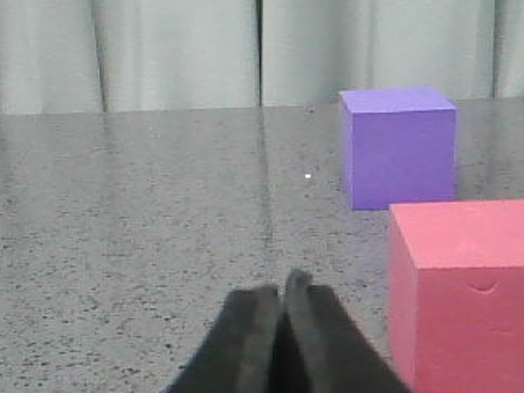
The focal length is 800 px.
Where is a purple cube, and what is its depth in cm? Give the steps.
Pixel: (399, 129)
Edges: (344, 149), (453, 145)
Span in pixels = sqrt((453 - 344)^2 + (149 - 145)^2) = 109 px
Physical span ≈ 6.3 cm
Distance = focal length * physical span / span in pixels = 800 * 6.3 / 109 = 46.2 cm
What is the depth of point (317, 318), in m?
0.106
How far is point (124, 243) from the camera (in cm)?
43.7
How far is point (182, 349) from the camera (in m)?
0.329
